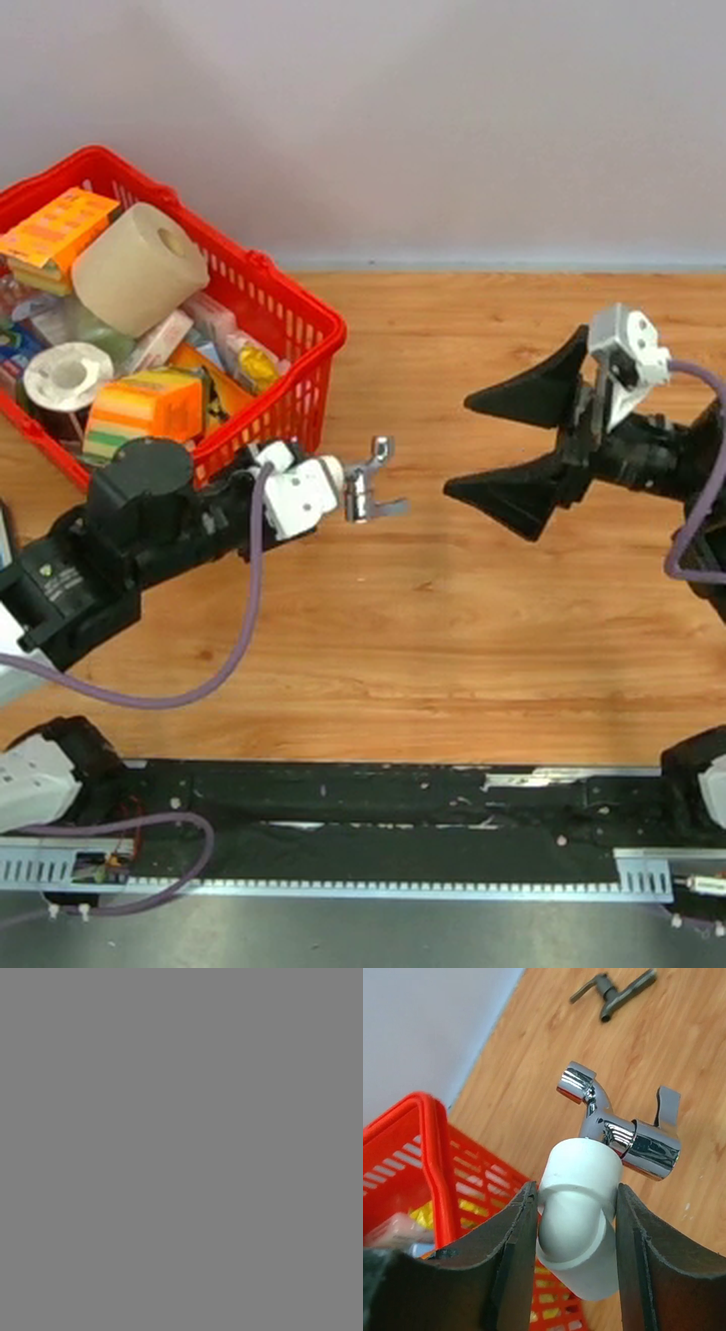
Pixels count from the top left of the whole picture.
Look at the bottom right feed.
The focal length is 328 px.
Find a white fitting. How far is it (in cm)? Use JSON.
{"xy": [575, 1218], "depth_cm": 12.8}
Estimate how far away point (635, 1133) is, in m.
0.18
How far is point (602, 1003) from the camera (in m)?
0.55
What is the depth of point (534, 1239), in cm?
11.7
